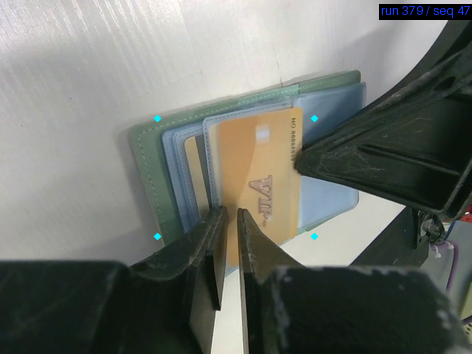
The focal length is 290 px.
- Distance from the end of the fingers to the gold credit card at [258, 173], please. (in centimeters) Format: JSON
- {"estimate_cm": 2.6}
